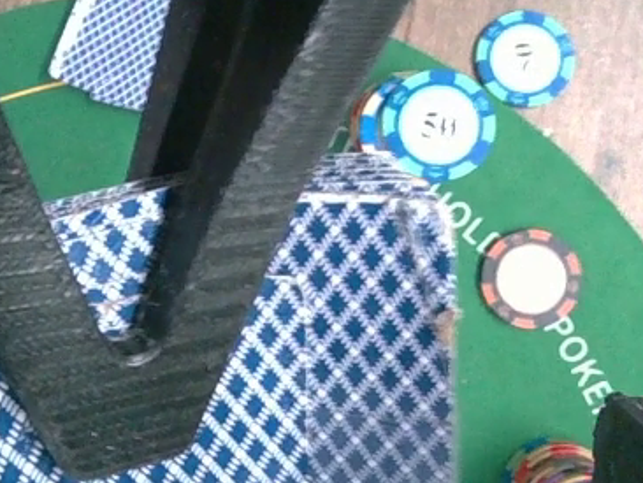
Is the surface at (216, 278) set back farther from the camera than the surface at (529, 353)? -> no
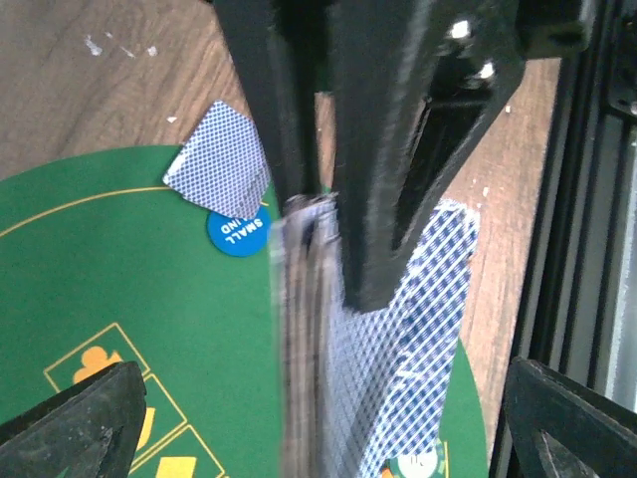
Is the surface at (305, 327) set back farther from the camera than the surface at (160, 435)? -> no
